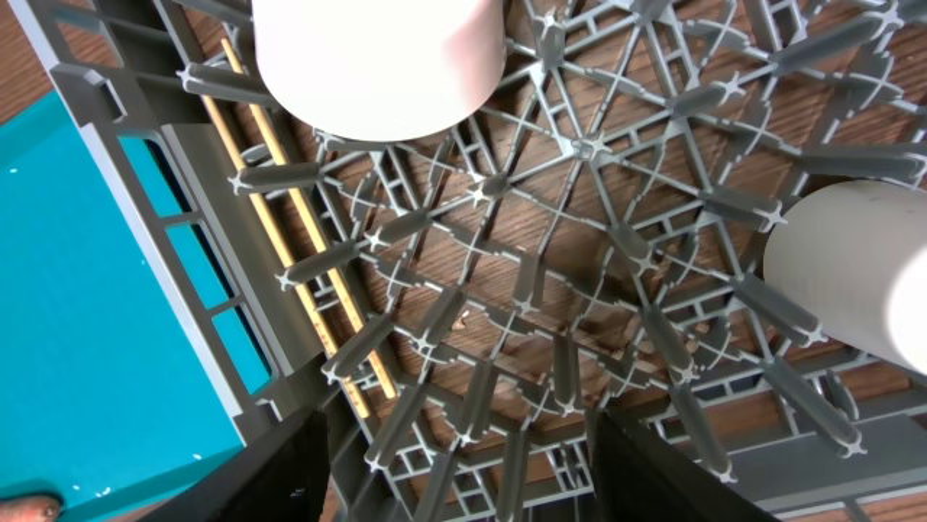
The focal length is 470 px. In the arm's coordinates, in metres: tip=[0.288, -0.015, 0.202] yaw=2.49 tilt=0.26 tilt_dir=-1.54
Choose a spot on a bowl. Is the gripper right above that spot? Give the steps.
Bowl: pixel (375, 58)
Going straight down, the gripper lands at: (516, 243)
Error right in the picture ≈ -0.047 m
Error up in the picture ≈ 0.088 m
Picture right, in the arm's axes = (cos(yaw), sin(yaw)) = (cos(2.49), sin(2.49)) = (-0.795, 0.606)
Picture up, in the arm's axes = (-sin(yaw), cos(yaw)) = (-0.606, -0.795)
Move = error right × picture right + error up × picture up = -0.047 × (-0.795, 0.606) + 0.088 × (-0.606, -0.795) = (-0.016, -0.098) m
New position = tip + move = (0.288, -0.015) + (-0.016, -0.098) = (0.272, -0.113) m
Length of the move = √((-0.016)² + (-0.098)²) = 0.099 m
Lined up (within 0.02 m)? 0.099 ≥ 0.02, so no
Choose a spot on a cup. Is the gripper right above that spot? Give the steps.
Cup: pixel (855, 276)
Going straight down, the gripper lands at: (516, 243)
Error right in the picture ≈ 0.136 m
Error up in the picture ≈ 0.010 m (as if seen from straight overhead; perspective puts the point's pixel below the landing spot)
Picture right, in the arm's axes = (cos(yaw), sin(yaw)) = (cos(2.49), sin(2.49)) = (-0.795, 0.606)
Picture up, in the arm's axes = (-sin(yaw), cos(yaw)) = (-0.606, -0.795)
Move = error right × picture right + error up × picture up = 0.136 × (-0.795, 0.606) + 0.010 × (-0.606, -0.795) = (-0.114, 0.074) m
New position = tip + move = (0.288, -0.015) + (-0.114, 0.074) = (0.174, 0.059) m
Length of the move = √((-0.114)² + 0.074²) = 0.136 m
Lined up (within 0.02 m)? 0.136 ≥ 0.02, so no
